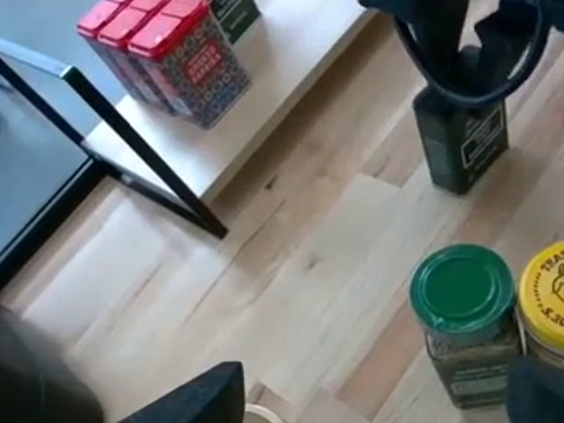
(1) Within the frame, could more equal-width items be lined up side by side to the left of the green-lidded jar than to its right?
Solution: yes
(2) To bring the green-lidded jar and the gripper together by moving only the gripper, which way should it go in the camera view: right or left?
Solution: right
